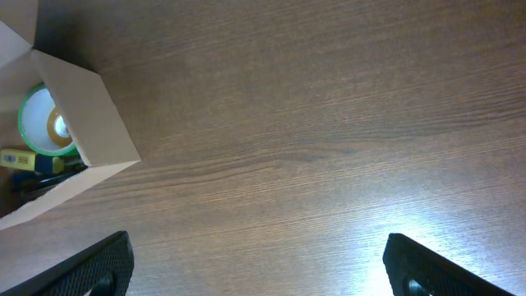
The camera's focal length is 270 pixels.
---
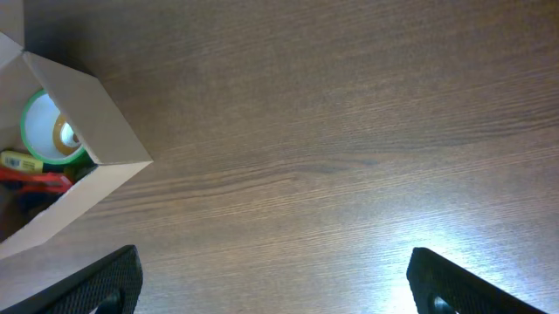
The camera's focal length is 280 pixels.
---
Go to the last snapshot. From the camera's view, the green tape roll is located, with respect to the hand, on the left.
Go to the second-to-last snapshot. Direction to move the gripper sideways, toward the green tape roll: left.
